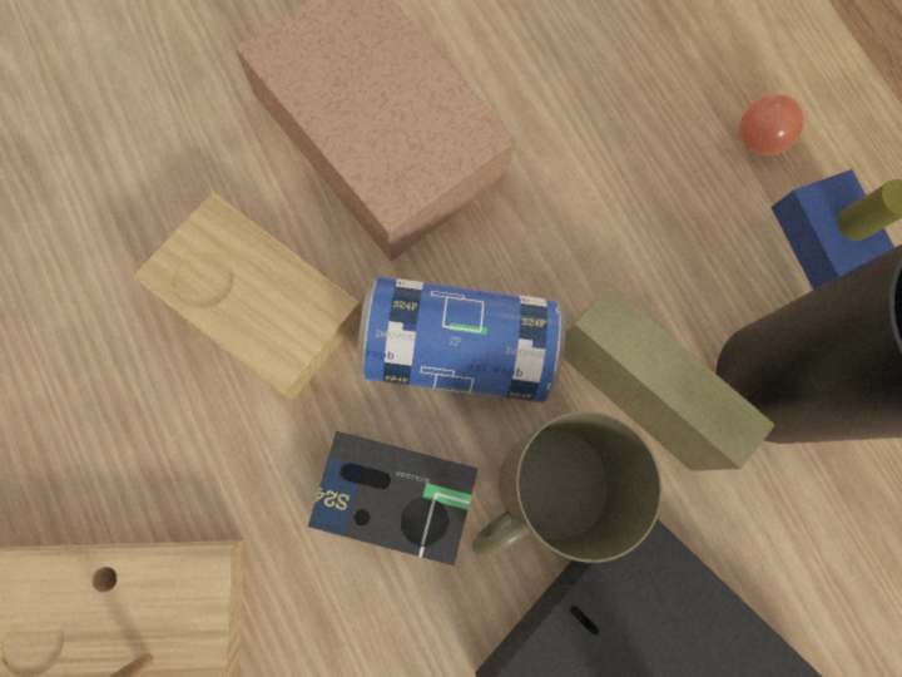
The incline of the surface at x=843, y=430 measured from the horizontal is 88 deg.
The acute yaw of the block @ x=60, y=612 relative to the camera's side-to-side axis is 1 deg.
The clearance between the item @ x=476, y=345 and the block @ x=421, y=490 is 0.035 meters.
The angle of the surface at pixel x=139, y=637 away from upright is 90 deg.
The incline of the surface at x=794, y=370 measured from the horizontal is 88 deg.
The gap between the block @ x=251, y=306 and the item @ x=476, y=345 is 0.006 meters.
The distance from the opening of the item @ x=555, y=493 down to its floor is 0.083 meters.
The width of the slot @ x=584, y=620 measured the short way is 0.005 meters.
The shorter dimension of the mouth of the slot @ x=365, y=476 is 0.011 meters.
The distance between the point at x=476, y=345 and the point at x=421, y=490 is 0.098 meters.
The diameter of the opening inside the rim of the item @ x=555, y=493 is 0.075 meters.
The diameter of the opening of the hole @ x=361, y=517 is 0.010 meters.
